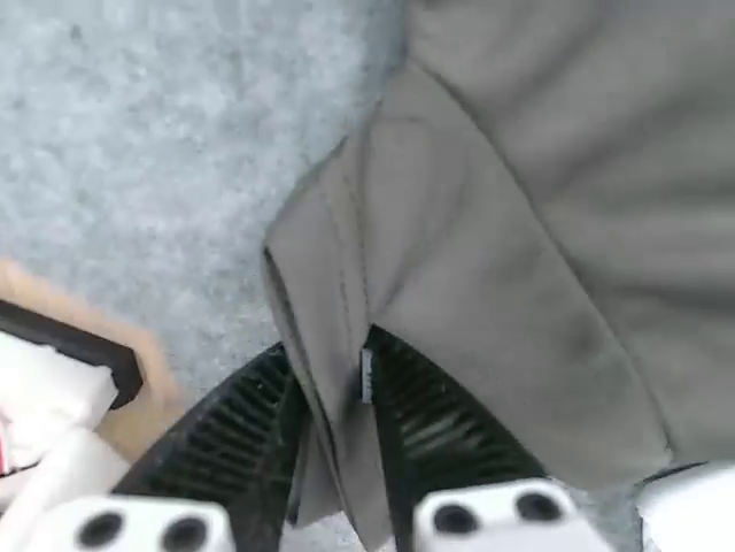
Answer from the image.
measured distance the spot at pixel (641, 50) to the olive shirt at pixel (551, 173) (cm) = 3.0
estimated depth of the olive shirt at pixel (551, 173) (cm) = 12.0
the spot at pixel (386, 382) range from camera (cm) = 11.0
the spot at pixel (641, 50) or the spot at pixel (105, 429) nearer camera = spot at pixel (641, 50)
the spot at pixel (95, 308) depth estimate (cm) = 14.0
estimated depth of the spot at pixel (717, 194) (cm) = 12.5
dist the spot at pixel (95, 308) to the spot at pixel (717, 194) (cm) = 16.0
